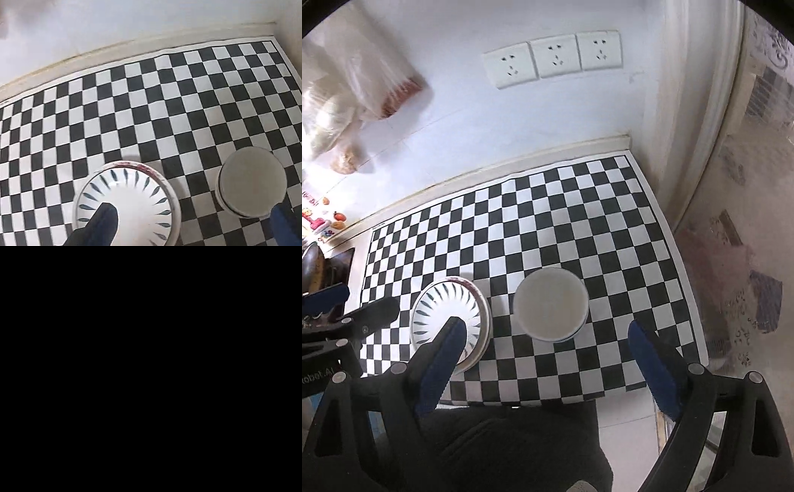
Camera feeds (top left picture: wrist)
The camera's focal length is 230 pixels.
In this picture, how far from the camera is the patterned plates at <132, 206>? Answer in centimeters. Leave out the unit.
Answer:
39.1
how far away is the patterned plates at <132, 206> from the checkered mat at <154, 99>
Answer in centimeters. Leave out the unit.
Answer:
23.3
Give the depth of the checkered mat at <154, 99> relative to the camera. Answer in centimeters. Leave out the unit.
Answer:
50.1
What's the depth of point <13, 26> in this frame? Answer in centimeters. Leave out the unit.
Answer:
40.2
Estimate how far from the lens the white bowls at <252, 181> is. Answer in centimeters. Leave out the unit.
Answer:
30.4
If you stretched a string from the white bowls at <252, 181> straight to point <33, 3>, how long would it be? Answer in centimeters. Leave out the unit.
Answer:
52.0
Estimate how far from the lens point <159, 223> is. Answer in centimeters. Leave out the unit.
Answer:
36.5
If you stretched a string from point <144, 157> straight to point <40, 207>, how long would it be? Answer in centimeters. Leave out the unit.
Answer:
25.9
